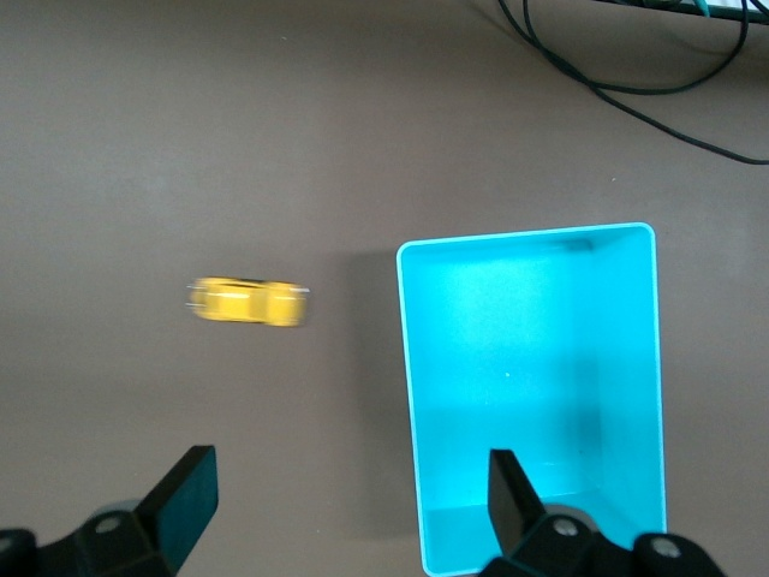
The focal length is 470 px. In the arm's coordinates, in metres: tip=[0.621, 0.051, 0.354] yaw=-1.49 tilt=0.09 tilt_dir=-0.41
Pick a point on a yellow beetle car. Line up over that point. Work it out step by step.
Yellow beetle car: at (273, 303)
Going straight down, the gripper lands at: (362, 331)
Gap right in the image: about -0.094 m
Gap up in the image: about 0.035 m
Image right, in the arm's axes = (cos(yaw), sin(yaw)) = (cos(-1.49), sin(-1.49)) = (0.081, -0.997)
Image up, in the arm's axes = (-sin(yaw), cos(yaw)) = (0.997, 0.081)
Move = gap right * image right + gap up * image up = -0.094 * (0.081, -0.997) + 0.035 * (0.997, 0.081) = (0.027, 0.097) m
New position = tip + move = (0.621, 0.051) + (0.027, 0.097) = (0.648, 0.148) m
Distance to move = sqrt(0.027^2 + 0.097^2) = 0.101 m
Lined up to begin with (within 0.02 m)? 0.101 >= 0.02, so no
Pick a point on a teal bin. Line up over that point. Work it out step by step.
Teal bin: at (532, 327)
Going straight down, the gripper lands at: (362, 331)
Gap right in the image: about 0.193 m
Gap up in the image: about 0.000 m
Image right, in the arm's axes = (cos(yaw), sin(yaw)) = (cos(-1.49), sin(-1.49)) = (0.081, -0.997)
Image up, in the arm's axes = (-sin(yaw), cos(yaw)) = (0.997, 0.081)
Move = gap right * image right + gap up * image up = 0.193 * (0.081, -0.997) + 0.000 * (0.997, 0.081) = (0.016, -0.192) m
New position = tip + move = (0.621, 0.051) + (0.016, -0.192) = (0.637, -0.141) m
Distance to move = sqrt(0.016^2 + (-0.192)^2) = 0.193 m
Lined up to begin with (within 0.02 m)? 0.193 >= 0.02, so no
